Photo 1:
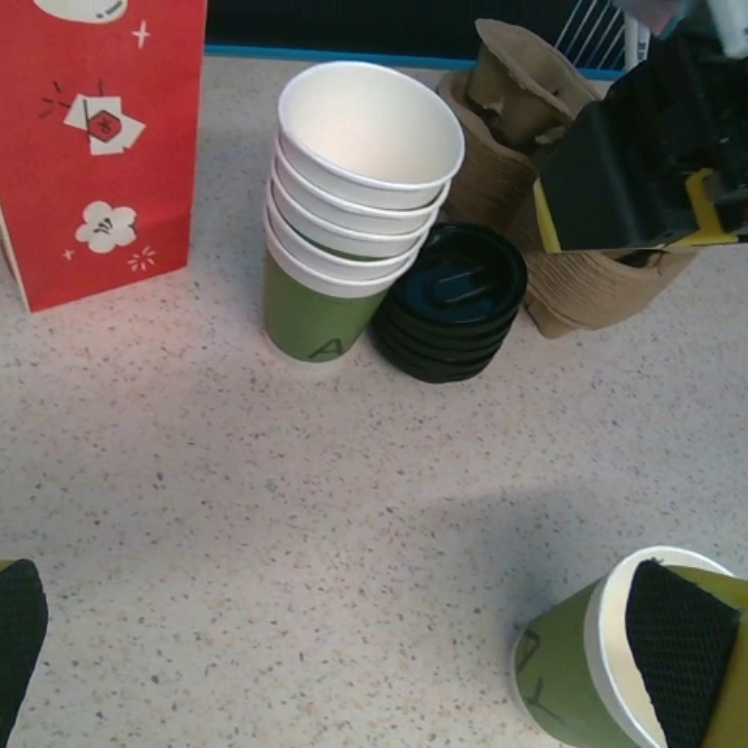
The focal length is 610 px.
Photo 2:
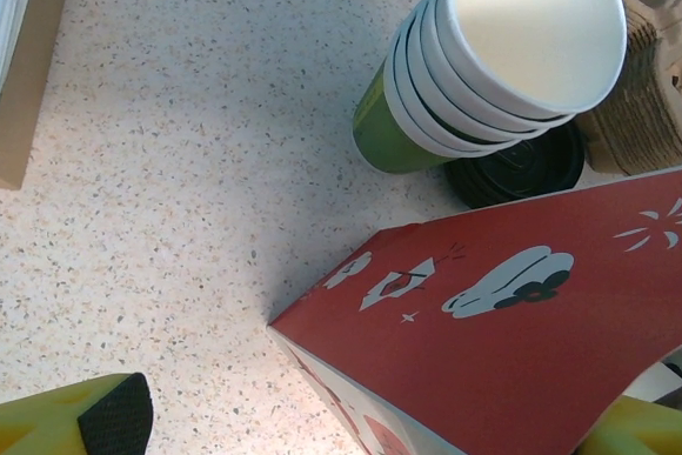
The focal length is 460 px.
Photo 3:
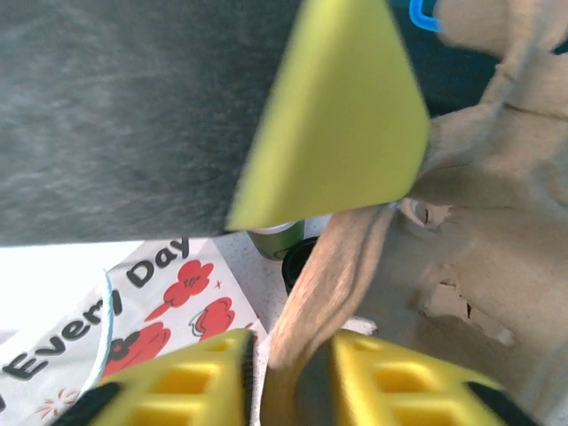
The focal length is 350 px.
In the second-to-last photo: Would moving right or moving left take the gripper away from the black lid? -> Left.
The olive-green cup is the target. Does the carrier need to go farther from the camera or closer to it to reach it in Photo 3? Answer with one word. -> Farther.
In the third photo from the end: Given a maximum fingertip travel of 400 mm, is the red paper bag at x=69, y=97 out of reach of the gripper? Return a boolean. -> False
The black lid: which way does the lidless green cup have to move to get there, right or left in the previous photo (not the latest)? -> Right.
